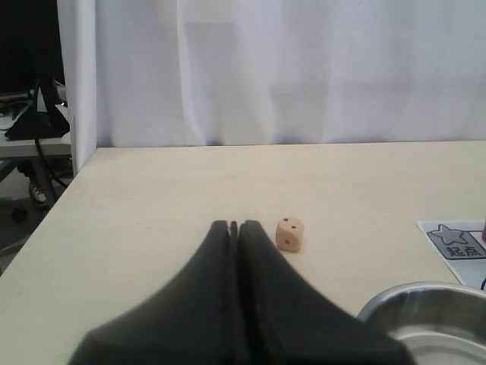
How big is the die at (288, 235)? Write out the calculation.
Actual span ~ 3.7 cm
Endpoints: (286, 250), (291, 218)
Apparent span = sqrt((291 - 286)**2 + (250 - 218)**2) = 32 px
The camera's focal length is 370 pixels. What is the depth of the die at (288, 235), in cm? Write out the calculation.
Depth = focal length * actual span / apparent span = 370 * 3.7 / 32 = 42.8 cm
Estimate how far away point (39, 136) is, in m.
0.755
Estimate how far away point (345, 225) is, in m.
0.478
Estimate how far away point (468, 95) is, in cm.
65.9
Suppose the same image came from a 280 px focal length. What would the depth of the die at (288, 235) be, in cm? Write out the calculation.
Depth = focal length * actual span / apparent span = 280 * 3.7 / 32 = 32.4 cm
